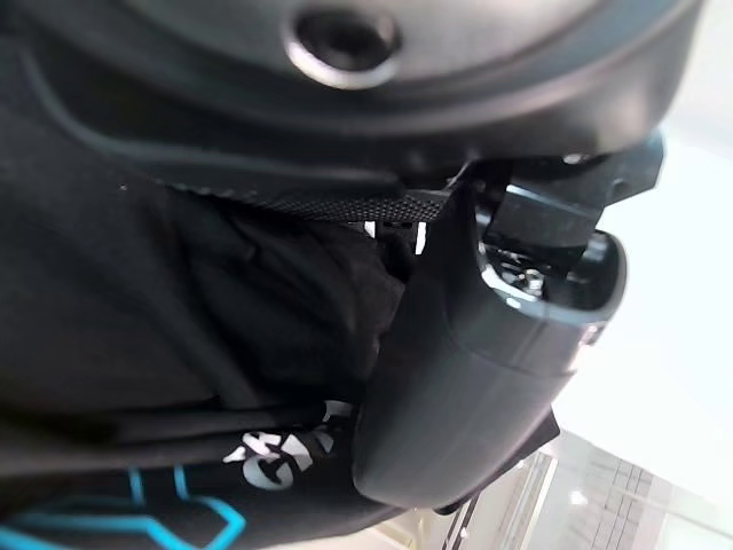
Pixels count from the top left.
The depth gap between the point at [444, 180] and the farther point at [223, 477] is 2.6 cm.
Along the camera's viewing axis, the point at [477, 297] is 6.1 cm out.
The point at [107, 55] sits 4.6 cm from the camera.
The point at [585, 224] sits 6.1 cm from the camera.
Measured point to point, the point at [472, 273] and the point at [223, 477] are 8.3 cm apart.
